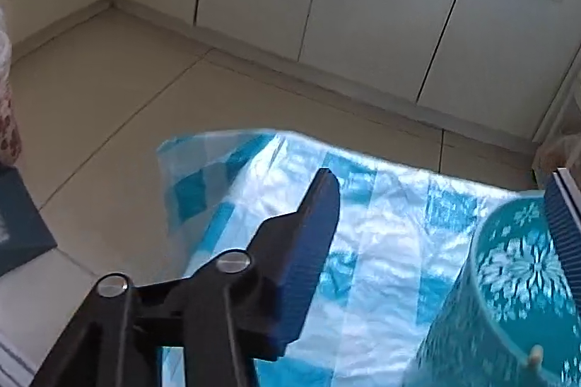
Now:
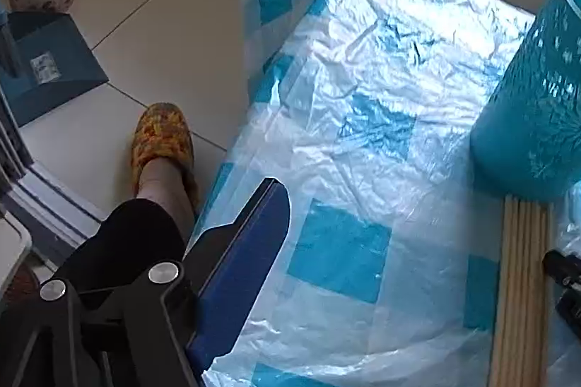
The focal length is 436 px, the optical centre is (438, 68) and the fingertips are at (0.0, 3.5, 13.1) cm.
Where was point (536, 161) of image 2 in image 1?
out of view
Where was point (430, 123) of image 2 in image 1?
[350, 379]
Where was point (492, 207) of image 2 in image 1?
out of view
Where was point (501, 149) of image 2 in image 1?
out of view
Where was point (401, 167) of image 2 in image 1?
out of view
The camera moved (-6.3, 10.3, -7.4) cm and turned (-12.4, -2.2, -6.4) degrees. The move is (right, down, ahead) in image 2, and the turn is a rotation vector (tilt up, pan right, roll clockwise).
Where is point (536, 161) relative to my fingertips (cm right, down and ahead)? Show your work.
Same point in image 1: out of view, so can't triangulate
Estimated depth: about 30.4 cm
Right of the camera: about 7.0 cm
Down from the camera: about 6.7 cm
Offset = (right, down, depth) - fingertips = (7.0, 6.7, 30.4) - (0.0, 3.5, 13.1) = (7.0, 3.2, 17.3) cm
Would the fingertips close on that exact spot? no
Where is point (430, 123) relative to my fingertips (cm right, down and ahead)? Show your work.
Same point in image 1: (350, 379)
Lens distortion: too large to triangulate
Estimated depth: about 35.0 cm
Right of the camera = (x - centre x) * depth / focal length = (430 - 438) * 35.0 / 436 = -0.6 cm
Down from the camera = (y - centre y) * depth / focal length = (123 - 68) * 35.0 / 436 = 4.4 cm
Offset = (right, down, depth) - fingertips = (-0.6, 4.4, 35.0) - (0.0, 3.5, 13.1) = (-0.6, 0.9, 21.9) cm
Would the fingertips close on that exact spot? no
